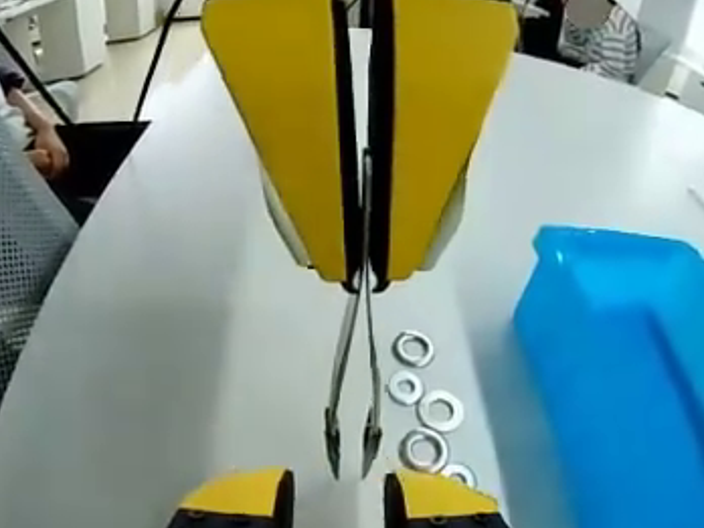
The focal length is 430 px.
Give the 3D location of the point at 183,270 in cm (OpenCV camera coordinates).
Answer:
(-8.8, 0.3, 21.2)

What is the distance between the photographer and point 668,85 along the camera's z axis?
120.69 inches

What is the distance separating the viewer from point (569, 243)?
0.600ft

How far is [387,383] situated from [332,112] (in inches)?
5.44

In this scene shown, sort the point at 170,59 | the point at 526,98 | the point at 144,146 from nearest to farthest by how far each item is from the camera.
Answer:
the point at 144,146 < the point at 526,98 < the point at 170,59

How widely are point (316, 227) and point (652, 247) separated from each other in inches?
8.41

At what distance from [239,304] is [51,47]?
140.28 inches

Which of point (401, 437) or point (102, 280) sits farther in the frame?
point (102, 280)

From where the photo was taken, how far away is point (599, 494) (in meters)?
0.120

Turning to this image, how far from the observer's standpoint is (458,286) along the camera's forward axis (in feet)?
0.734

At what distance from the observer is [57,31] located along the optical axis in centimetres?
229.9

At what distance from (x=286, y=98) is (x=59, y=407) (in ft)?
0.549

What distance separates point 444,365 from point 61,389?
17.3 centimetres

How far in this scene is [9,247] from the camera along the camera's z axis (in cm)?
18.5

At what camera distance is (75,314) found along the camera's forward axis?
0.598 feet

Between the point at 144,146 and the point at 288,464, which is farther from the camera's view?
the point at 144,146

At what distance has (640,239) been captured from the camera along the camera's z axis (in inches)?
7.45

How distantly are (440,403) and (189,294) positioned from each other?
0.129 metres

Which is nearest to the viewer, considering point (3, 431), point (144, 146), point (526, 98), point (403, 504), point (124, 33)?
point (403, 504)

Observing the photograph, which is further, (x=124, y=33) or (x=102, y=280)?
(x=124, y=33)

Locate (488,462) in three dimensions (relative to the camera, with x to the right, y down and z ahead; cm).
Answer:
(5.5, 7.9, 15.2)

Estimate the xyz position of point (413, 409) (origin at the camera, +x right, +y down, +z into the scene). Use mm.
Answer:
(26, 60, 168)

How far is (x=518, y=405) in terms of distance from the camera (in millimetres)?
172
